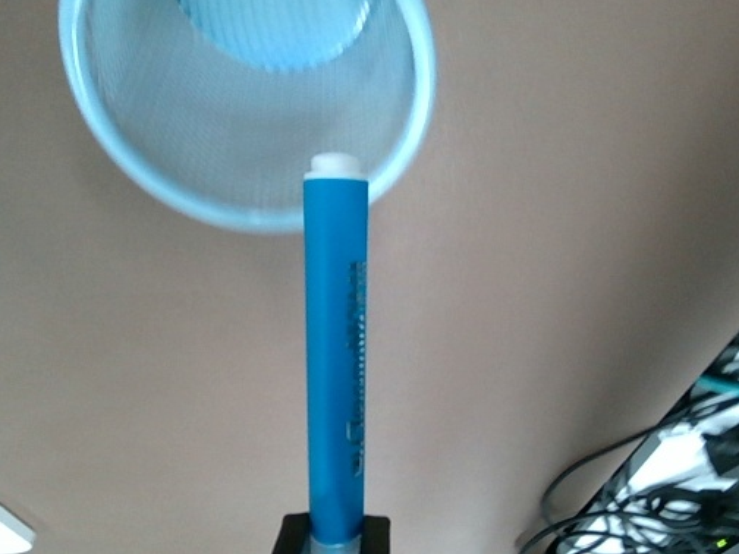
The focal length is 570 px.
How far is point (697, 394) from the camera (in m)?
0.495
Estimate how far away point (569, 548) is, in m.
0.790
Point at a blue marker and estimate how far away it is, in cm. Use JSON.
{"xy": [336, 185], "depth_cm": 12.1}
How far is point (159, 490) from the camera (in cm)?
54.0
